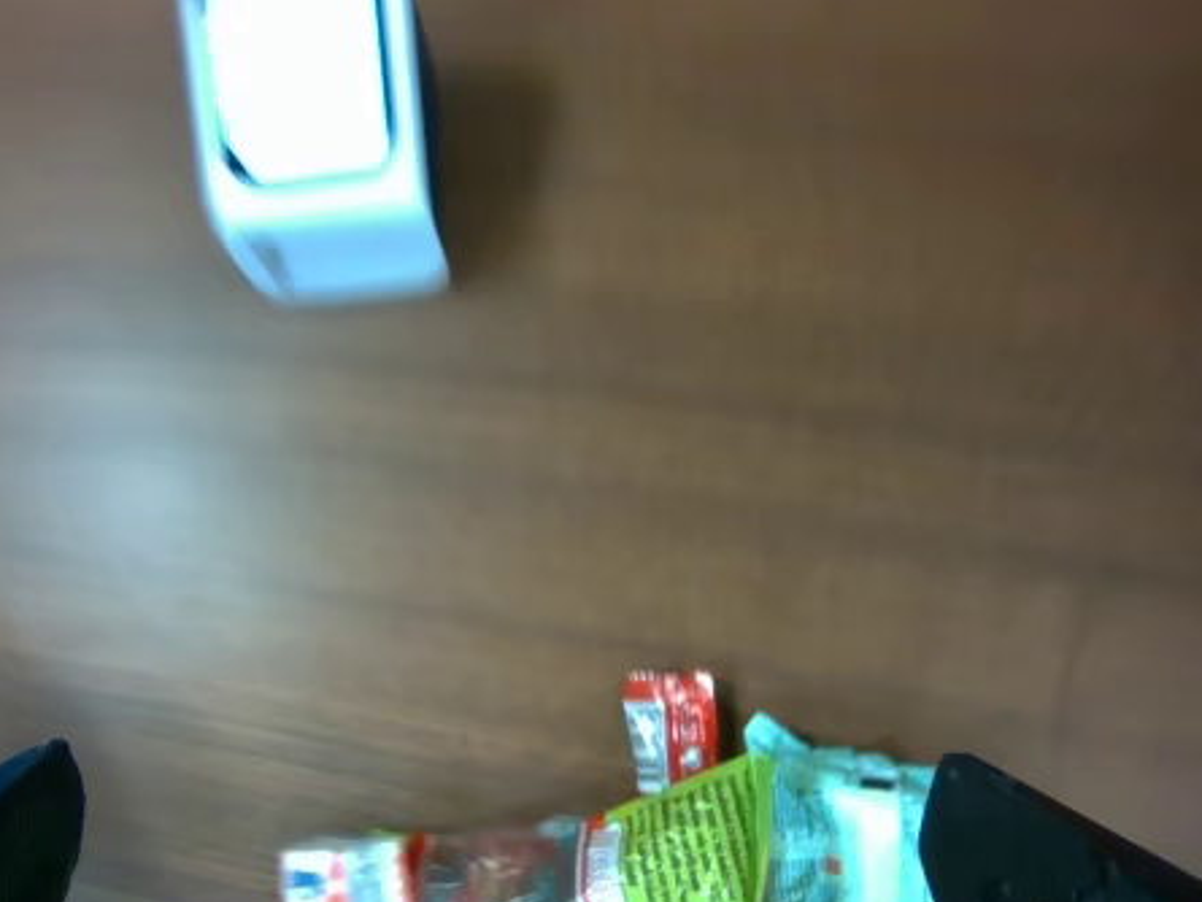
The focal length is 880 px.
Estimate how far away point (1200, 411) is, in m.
0.332
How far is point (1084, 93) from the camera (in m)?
0.366
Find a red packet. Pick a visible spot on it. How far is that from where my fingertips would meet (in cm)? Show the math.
Where the fingertips would meet: at (500, 794), depth ≈ 9.5 cm
Red packet: at (668, 695), depth ≈ 33.1 cm
Ahead = object depth - fingertip depth = 33.1 - 9.5 = 23.6 cm
Right of the fingertips ≈ 6.3 cm
Down from the fingertips ≈ 4.9 cm
Distance = √(ahead² + right² + down²) = √(23.6² + 6.3² + 4.9²) = 24.9 cm
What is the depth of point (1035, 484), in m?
0.336
